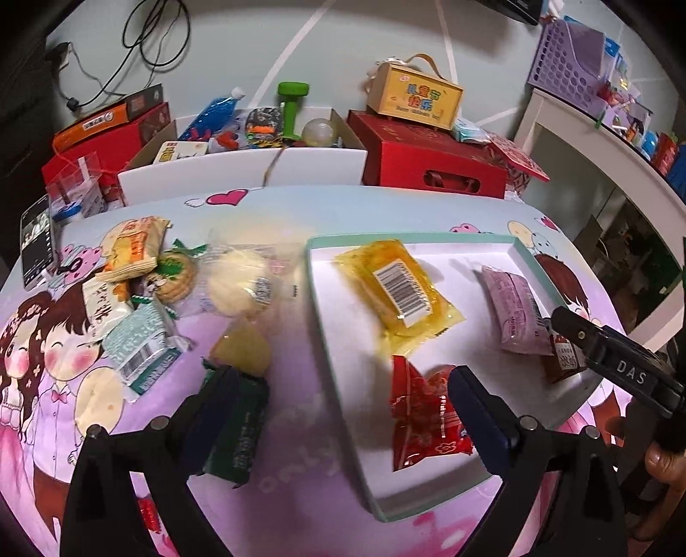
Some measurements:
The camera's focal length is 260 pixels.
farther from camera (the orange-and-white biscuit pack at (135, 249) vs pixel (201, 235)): Pixel (201, 235).
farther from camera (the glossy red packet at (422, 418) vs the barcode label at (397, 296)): The barcode label.
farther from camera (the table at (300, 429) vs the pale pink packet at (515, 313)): The pale pink packet.
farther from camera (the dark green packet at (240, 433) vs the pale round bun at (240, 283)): The pale round bun.
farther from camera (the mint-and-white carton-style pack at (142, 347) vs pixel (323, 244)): Pixel (323, 244).
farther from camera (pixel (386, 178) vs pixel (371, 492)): Pixel (386, 178).
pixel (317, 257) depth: 9.8 inches.
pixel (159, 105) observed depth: 15.1 inches.
